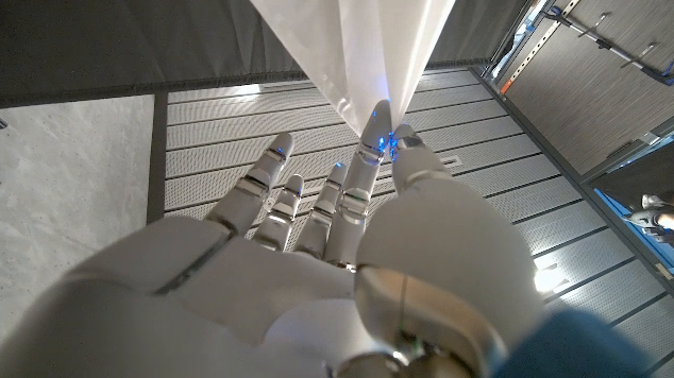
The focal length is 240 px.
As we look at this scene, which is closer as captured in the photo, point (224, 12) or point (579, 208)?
point (224, 12)

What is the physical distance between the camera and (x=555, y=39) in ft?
5.214

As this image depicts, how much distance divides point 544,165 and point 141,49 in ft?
7.479

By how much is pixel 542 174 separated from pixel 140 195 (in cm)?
248.3

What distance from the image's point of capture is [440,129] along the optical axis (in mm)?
1808

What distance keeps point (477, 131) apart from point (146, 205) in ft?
7.255

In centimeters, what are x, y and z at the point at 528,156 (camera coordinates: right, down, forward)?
(141.9, -22.0, 175.0)

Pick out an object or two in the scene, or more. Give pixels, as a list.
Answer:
- tissue [357, 50]

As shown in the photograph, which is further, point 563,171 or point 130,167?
point 563,171

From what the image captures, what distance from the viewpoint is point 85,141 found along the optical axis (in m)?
0.918

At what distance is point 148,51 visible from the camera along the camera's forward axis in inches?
23.16

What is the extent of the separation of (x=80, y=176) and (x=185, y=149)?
64.6 cm

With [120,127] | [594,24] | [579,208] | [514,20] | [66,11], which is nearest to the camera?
[66,11]

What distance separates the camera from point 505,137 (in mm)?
1825

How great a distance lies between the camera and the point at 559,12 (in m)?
1.540

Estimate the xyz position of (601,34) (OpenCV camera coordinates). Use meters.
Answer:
(1.513, -0.817, 1.372)

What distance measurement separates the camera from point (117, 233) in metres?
0.963

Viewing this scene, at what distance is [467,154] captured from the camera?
170.8cm
